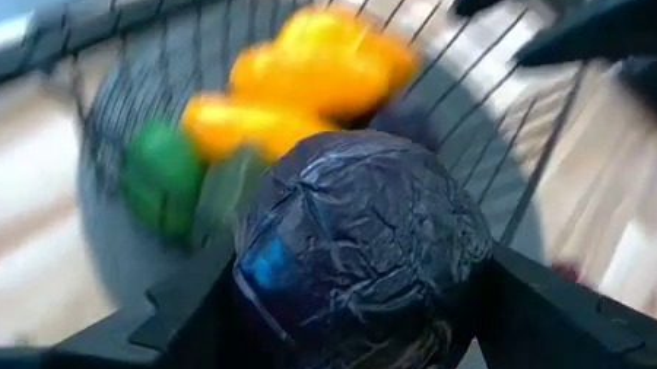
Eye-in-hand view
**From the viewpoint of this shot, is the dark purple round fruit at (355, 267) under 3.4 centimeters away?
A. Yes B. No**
B

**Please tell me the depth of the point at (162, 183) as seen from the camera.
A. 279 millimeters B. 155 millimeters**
A

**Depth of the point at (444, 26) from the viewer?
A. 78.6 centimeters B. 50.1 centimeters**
B

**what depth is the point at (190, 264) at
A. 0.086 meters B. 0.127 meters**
A

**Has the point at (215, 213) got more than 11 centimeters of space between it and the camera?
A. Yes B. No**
A

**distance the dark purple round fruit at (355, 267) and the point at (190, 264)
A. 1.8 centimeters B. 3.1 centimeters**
B

